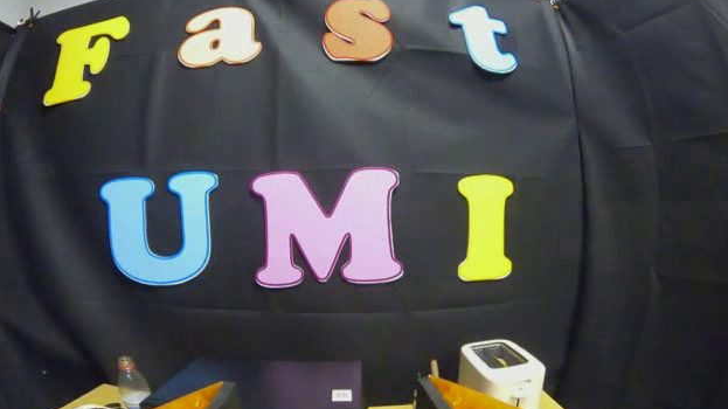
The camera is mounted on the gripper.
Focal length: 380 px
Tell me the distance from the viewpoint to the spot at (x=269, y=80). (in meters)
0.946 meters
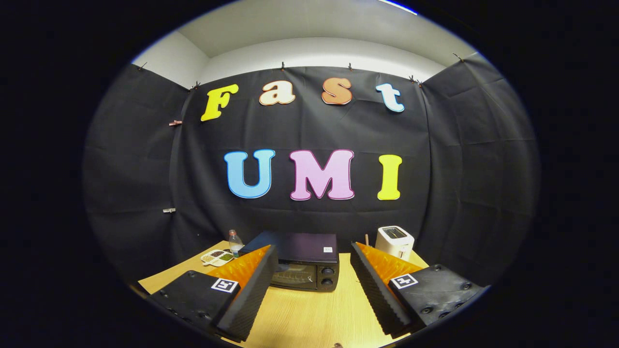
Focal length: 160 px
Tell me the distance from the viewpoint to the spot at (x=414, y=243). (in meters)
0.907 meters
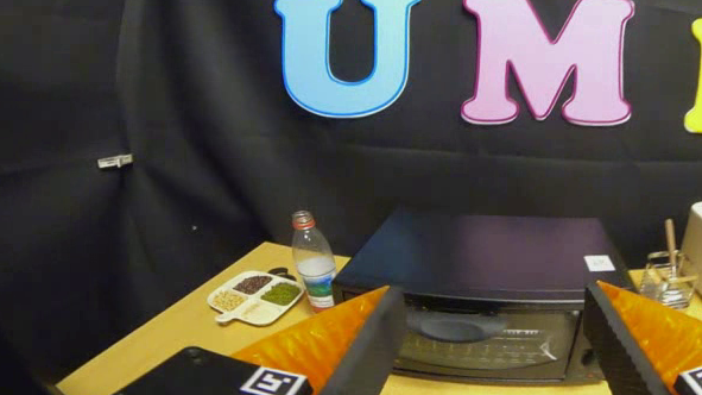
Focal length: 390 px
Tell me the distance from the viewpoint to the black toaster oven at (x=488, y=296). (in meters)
0.352 meters
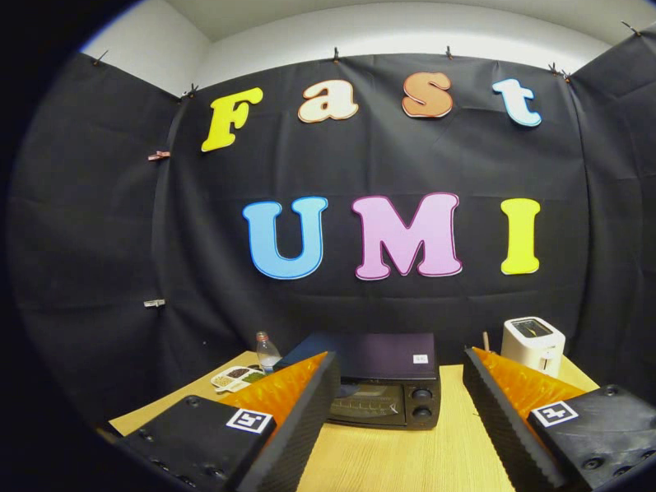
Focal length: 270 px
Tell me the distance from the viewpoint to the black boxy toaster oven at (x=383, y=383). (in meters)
0.416 meters
